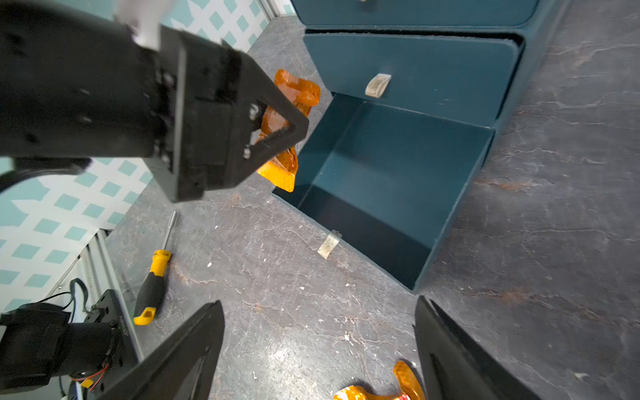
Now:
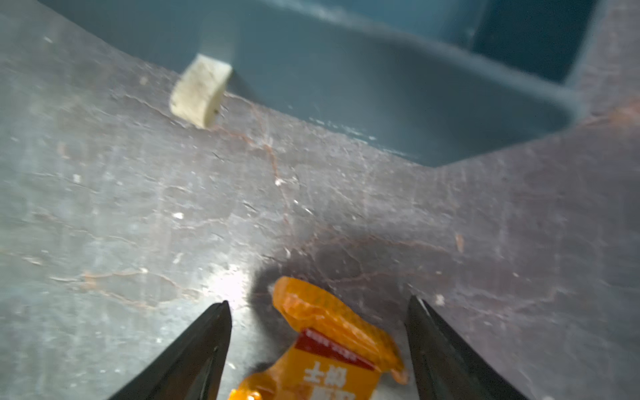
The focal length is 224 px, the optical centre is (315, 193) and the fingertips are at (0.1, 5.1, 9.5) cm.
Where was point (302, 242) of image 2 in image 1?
[353, 316]
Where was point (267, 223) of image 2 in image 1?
[339, 302]
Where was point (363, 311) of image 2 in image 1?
[376, 360]
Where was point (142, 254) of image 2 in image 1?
[283, 301]
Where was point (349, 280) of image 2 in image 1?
[371, 341]
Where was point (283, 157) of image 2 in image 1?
[351, 274]
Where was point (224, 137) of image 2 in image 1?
[328, 259]
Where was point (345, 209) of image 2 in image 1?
[374, 305]
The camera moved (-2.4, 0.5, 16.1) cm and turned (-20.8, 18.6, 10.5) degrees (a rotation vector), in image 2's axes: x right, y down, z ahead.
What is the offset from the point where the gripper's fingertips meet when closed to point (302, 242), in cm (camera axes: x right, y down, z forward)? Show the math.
Same point in image 1: (353, 316)
Lens distortion: small, but non-square pixels can throw off triangulation
Depth ≈ 10.9 cm
Right of the camera ≈ -0.6 cm
Down from the camera ≈ 2.2 cm
From the fingertips = (right, down, depth) - fingertips = (-0.6, 2.2, 10.9) - (0.1, 5.1, 9.5) = (-0.7, -2.9, 1.4) cm
Between the fingers? no
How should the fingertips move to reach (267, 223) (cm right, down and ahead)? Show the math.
Same point in image 1: (339, 302)
Lens distortion: small, but non-square pixels can throw off triangulation
Depth ≈ 11.2 cm
Right of the camera = (x - centre x) · depth / focal length = (267 - 315) · 11.2 / 224 = -2.4 cm
Down from the camera = (y - centre y) · depth / focal length = (223 - 193) · 11.2 / 224 = 1.5 cm
From the fingertips = (right, down, depth) - fingertips = (-2.4, 1.5, 11.2) - (0.1, 5.1, 9.5) = (-2.5, -3.6, 1.7) cm
Between the fingers? no
